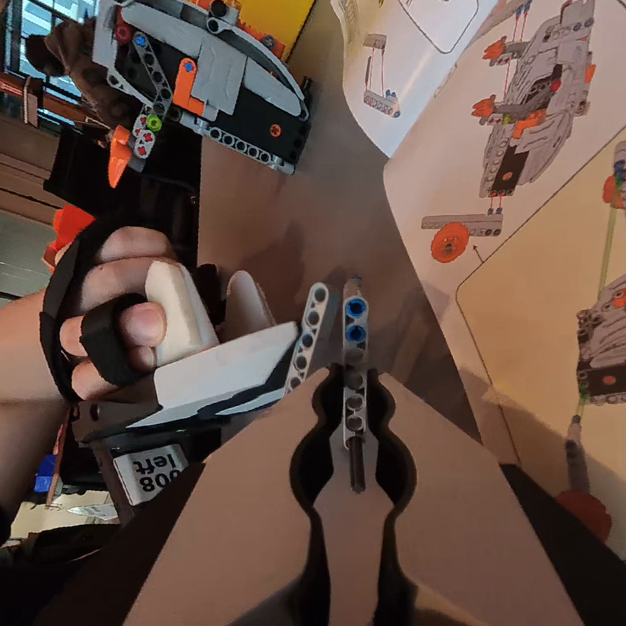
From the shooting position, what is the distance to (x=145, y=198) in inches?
105.35

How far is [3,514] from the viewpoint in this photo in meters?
0.432

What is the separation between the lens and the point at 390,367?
0.180 m

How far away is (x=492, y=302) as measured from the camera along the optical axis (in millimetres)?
137

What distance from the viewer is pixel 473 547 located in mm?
68

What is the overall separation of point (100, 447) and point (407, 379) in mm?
169

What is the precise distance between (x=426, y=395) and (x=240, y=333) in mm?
96

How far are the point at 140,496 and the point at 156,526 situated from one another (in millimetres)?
199

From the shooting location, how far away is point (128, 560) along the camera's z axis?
0.072 metres

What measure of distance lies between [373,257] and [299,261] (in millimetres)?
85

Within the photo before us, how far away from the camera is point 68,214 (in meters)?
3.270

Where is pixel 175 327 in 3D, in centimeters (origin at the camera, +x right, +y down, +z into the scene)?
(-5.3, 0.7, 19.4)

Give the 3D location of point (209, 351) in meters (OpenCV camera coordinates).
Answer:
(-0.036, 0.015, 0.174)

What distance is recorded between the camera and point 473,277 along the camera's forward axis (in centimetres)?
14.6

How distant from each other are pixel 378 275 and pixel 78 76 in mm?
3268

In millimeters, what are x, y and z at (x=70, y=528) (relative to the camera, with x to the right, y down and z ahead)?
(-845, 759, 1627)

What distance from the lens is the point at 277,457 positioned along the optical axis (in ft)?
0.309
